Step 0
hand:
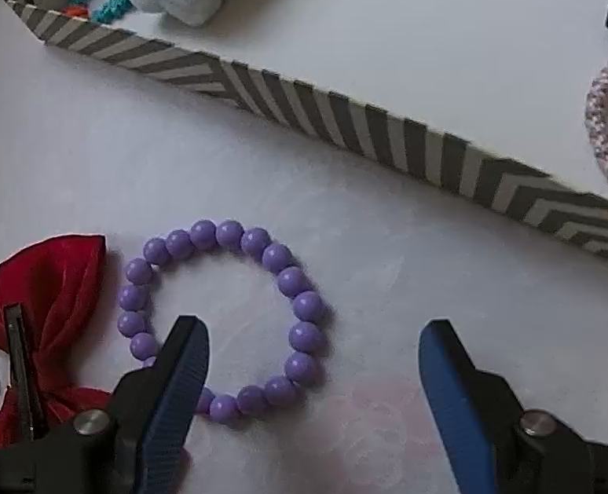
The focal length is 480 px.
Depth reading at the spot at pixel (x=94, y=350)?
6.2 inches, roughly.
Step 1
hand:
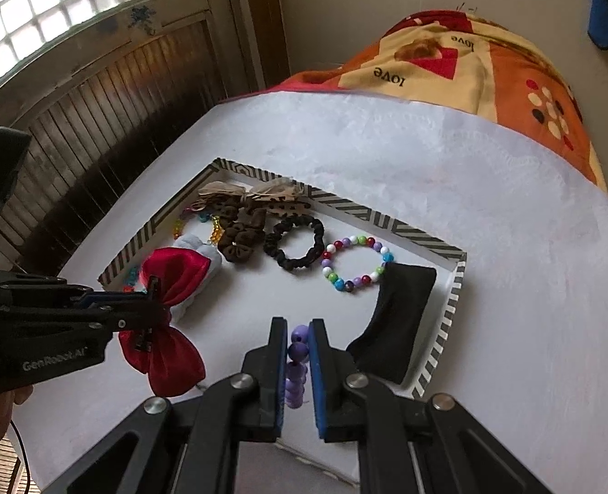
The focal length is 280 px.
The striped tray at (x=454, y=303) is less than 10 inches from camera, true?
Yes
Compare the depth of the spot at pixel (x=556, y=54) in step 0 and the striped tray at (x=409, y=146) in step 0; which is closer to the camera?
That would be the striped tray at (x=409, y=146) in step 0.
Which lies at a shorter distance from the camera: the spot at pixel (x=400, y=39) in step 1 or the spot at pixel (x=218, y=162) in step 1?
It looks like the spot at pixel (x=218, y=162) in step 1 is nearer.
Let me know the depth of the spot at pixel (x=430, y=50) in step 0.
Somewhere near 6.5 inches.
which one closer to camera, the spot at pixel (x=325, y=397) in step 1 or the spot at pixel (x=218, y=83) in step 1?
The spot at pixel (x=325, y=397) in step 1, I think.
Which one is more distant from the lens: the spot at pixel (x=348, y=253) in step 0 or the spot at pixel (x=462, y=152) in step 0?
The spot at pixel (x=348, y=253) in step 0 is the more distant one.
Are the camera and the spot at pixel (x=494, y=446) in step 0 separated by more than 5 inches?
No
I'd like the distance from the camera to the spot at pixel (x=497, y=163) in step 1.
Roughly 11.8 inches from the viewpoint.
